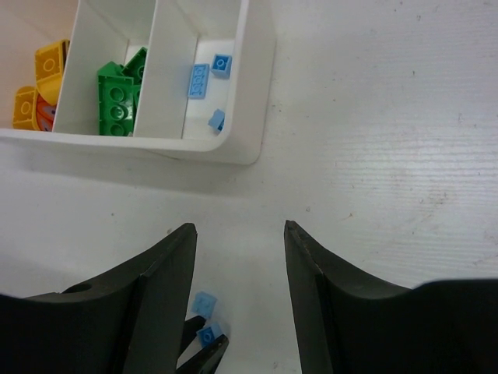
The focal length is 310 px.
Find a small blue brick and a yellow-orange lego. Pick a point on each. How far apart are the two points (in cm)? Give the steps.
Small blue brick: pixel (198, 89), depth ≈ 28.3 cm
Yellow-orange lego: pixel (50, 56), depth ≈ 30.2 cm
Gap across the image ≈ 15.5 cm
Depth gap = 30.2 − 28.3 = 1.9 cm
Straight-line distance = √(gap across the image² + depth gap²) = √(15.5² + 1.9²) = 15.6 cm
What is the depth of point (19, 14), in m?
0.306
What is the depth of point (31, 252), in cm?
34.1
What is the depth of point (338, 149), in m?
0.241
